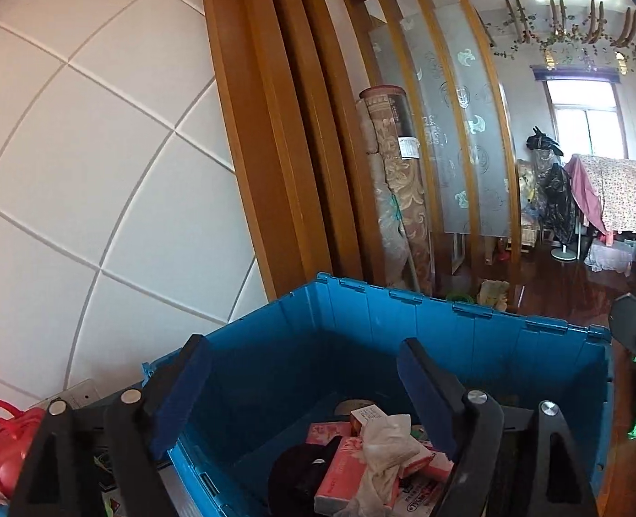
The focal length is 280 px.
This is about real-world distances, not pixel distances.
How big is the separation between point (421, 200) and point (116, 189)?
112.6 centimetres

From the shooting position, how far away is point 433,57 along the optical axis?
3.338 feet

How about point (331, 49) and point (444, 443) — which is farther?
point (331, 49)

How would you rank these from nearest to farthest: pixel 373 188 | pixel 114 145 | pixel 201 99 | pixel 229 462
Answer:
pixel 229 462 → pixel 114 145 → pixel 201 99 → pixel 373 188

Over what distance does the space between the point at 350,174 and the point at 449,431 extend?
3.109ft

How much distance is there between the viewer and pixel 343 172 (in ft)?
2.935

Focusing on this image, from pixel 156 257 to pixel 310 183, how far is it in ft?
1.568

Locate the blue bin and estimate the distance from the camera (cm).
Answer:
(463, 343), 37.0 cm

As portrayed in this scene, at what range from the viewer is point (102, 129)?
19.72 inches

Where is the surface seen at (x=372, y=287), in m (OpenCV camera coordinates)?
(0.096, 0.051, 0.485)

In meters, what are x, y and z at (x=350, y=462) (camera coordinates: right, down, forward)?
(0.043, 0.241, 0.270)

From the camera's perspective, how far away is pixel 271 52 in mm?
653

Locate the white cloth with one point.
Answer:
(383,463)

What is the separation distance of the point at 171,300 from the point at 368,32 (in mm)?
1606

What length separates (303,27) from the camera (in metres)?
0.715

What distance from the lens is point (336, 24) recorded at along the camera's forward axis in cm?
104.8

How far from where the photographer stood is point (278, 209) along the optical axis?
2.556ft

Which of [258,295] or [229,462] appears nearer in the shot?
[229,462]

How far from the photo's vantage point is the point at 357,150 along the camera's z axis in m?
0.939
